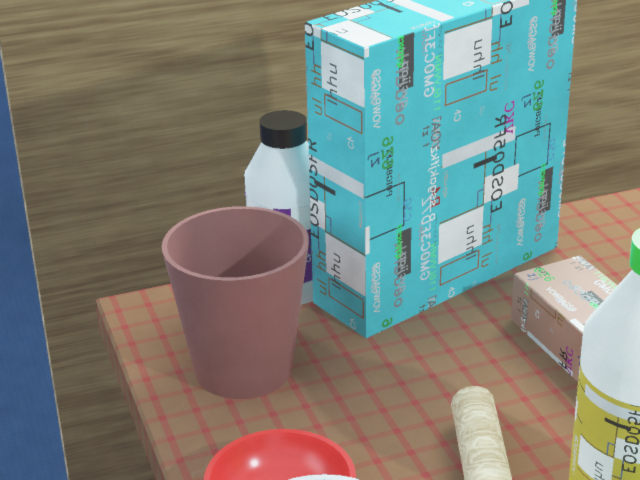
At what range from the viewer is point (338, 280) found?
818mm

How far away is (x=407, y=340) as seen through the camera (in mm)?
813

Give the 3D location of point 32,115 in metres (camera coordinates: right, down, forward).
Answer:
(-0.254, -0.110, 1.130)

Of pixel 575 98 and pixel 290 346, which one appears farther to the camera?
pixel 575 98

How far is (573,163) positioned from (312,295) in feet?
1.94

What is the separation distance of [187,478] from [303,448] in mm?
66

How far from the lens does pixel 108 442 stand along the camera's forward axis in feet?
4.35

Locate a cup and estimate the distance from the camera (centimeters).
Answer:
(238, 311), 72.1 centimeters

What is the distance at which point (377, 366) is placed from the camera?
31.09 inches

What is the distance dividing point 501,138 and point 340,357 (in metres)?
0.17

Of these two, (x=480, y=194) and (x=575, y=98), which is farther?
(x=575, y=98)

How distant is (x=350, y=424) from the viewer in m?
0.74

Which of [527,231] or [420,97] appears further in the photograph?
[527,231]

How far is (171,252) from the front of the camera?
0.75 m

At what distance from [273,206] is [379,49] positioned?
140mm

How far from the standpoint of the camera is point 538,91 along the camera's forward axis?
827 millimetres

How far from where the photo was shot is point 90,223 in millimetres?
1200

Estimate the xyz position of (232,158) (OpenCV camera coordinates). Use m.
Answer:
(-0.083, -0.078, 1.219)
